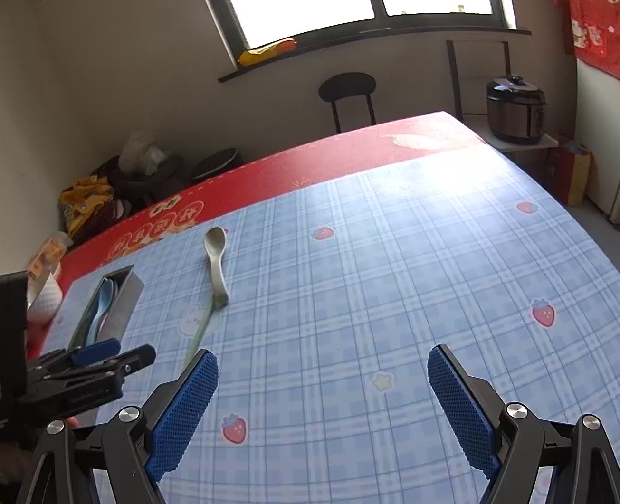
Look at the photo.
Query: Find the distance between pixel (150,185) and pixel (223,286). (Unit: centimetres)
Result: 98.6 centimetres
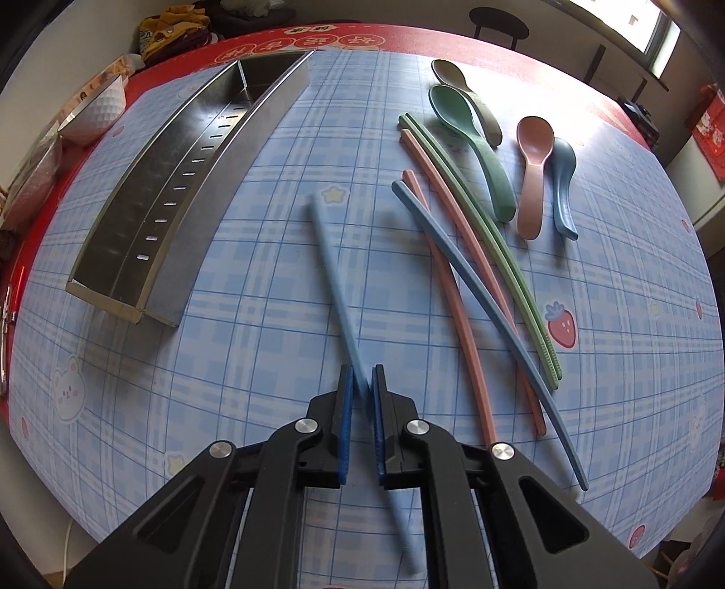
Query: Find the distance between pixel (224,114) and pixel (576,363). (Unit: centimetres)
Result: 35.8 centimetres
